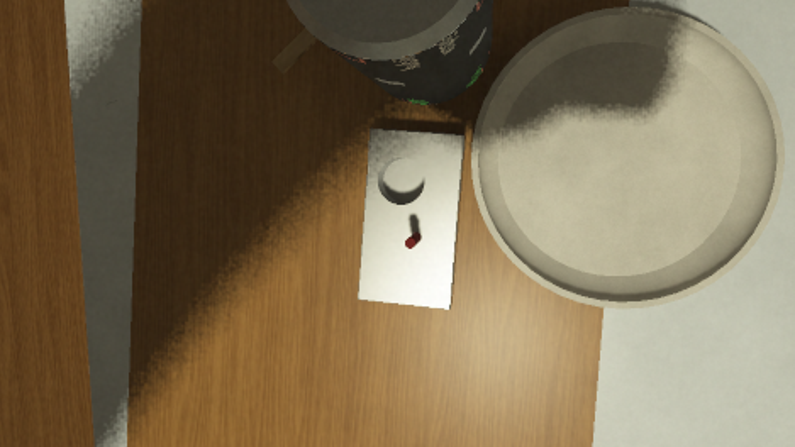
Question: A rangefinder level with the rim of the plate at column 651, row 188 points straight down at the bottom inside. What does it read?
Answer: 1.3 centimeters

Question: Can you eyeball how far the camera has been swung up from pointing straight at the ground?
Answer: 11 deg

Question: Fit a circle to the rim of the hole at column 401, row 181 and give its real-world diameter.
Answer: 2.3 centimeters

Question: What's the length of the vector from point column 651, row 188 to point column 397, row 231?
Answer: 12.5 centimeters

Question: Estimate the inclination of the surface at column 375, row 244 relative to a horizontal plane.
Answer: 0 deg

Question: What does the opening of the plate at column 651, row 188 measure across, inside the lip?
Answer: 13.4 centimeters

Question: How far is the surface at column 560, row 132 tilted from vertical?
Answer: 90 deg

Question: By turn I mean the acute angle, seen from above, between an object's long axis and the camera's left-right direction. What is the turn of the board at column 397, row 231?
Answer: 86 deg

